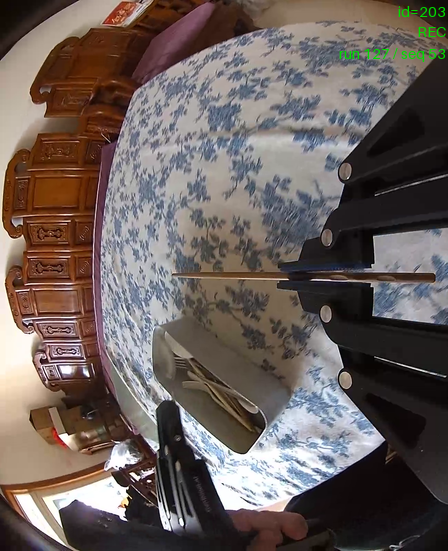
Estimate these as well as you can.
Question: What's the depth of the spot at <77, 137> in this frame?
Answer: Roughly 733mm from the viewpoint.

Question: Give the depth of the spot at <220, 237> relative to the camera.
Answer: I'd say 259mm.

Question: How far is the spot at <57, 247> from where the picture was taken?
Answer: 943mm, roughly.

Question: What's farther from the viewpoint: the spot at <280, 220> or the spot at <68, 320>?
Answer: The spot at <68, 320>, I'd say.

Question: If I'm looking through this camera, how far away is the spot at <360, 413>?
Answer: Depth: 162mm.

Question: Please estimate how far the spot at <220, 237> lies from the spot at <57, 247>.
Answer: approx 1251mm

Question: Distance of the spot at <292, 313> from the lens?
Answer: It's about 209mm away.

